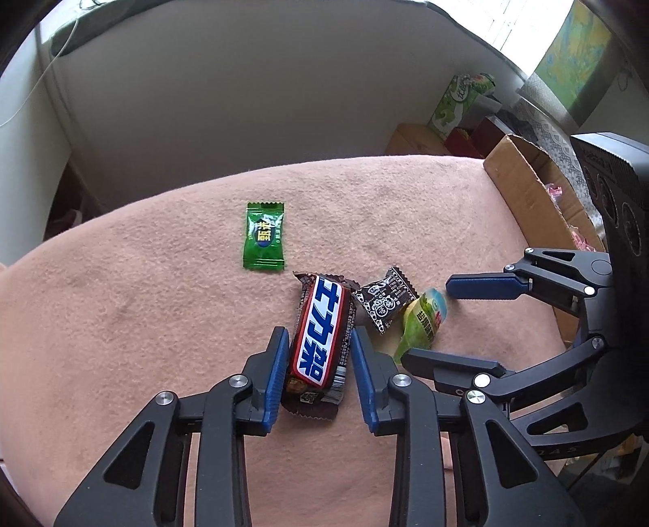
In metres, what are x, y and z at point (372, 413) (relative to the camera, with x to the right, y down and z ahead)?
(0.017, 0.046, 0.070)

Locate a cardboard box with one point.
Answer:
[527,183]

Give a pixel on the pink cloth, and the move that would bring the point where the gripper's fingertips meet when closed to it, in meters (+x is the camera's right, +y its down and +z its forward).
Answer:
(142, 316), offset (-0.104, -0.007, -0.012)

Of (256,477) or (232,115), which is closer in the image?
(256,477)

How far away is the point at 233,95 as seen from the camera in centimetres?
44.3

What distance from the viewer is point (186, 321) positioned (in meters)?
0.125

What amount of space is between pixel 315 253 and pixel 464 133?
0.815 meters

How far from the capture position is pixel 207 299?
132 millimetres

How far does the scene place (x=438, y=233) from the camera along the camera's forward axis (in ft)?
0.614

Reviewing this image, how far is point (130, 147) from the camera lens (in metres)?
0.416

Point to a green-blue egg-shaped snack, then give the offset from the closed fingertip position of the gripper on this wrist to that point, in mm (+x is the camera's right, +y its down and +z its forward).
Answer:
(424,320), offset (59, -6, 0)

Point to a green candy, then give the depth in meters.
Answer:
(264,237), 0.148 meters

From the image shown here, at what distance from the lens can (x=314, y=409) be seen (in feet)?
0.368

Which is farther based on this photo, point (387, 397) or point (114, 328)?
point (114, 328)

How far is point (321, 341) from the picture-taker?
0.377ft

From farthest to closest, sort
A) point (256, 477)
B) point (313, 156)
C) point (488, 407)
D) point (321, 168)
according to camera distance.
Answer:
1. point (313, 156)
2. point (321, 168)
3. point (256, 477)
4. point (488, 407)

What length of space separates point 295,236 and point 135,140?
0.562 meters

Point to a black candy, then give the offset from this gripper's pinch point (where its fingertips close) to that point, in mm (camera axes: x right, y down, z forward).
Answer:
[383,302], offset (36, -16, 6)

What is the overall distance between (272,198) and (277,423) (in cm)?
14.4

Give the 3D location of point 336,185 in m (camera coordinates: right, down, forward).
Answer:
(0.013, -0.065, 0.185)

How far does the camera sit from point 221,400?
6.6cm
